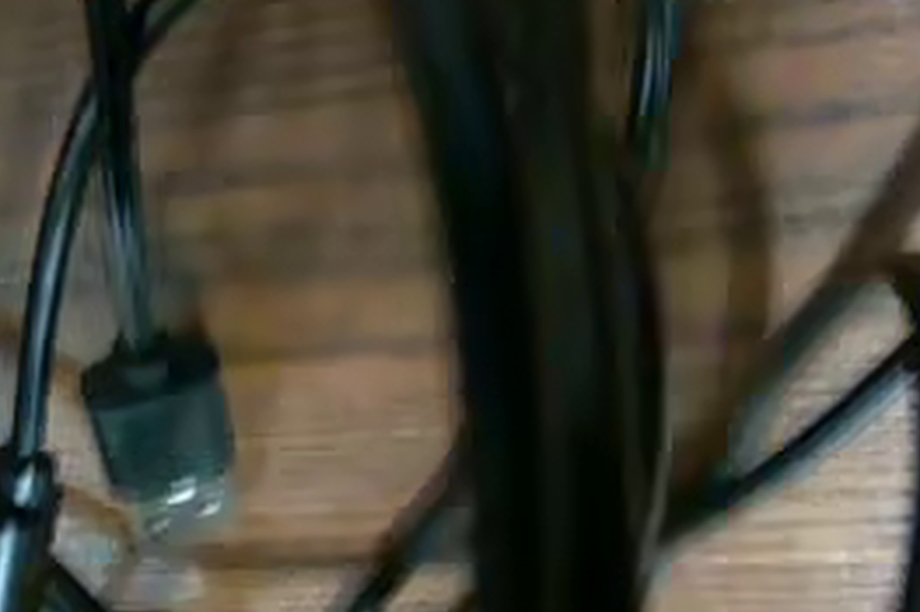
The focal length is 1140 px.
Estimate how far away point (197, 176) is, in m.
0.12
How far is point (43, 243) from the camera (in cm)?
12.6
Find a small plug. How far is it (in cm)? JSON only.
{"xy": [155, 393], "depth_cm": 12.7}
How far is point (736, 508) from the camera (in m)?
0.12
